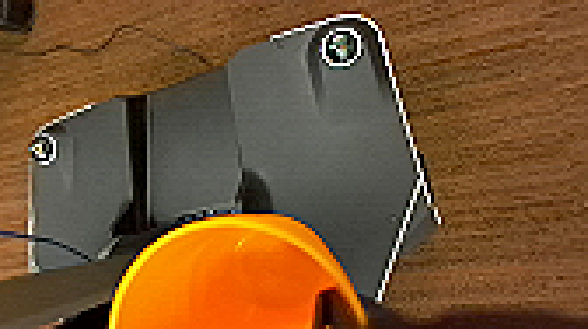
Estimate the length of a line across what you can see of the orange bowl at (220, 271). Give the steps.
Actual span ~ 7.7 cm
Edges: (127, 271), (341, 271)
Apparent span = 341 - 127 = 214 px
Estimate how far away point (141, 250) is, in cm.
41.2
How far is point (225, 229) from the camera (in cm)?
12.6
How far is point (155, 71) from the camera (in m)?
0.773
